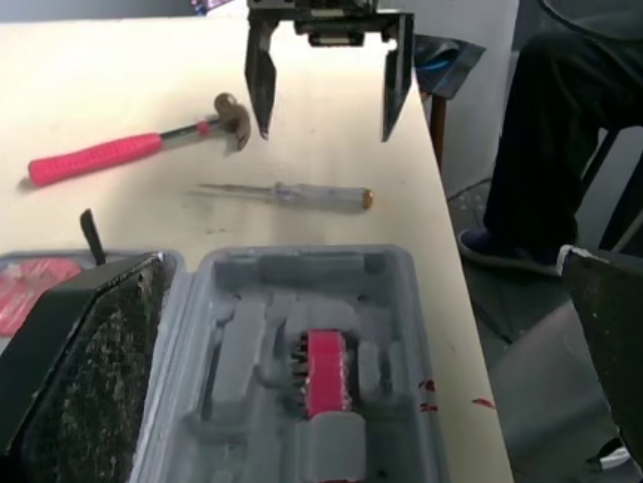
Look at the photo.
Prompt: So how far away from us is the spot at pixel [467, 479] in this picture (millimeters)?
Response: ~240 millimeters

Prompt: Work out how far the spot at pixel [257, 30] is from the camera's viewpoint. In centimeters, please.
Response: ~33.9 centimeters

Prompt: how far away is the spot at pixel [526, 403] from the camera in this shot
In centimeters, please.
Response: ~42.1 centimeters

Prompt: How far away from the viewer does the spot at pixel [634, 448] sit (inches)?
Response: ~3.4 inches

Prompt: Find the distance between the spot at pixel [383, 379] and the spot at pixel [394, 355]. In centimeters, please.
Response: ~1.4 centimeters

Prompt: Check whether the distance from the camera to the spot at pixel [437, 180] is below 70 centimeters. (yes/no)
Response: yes

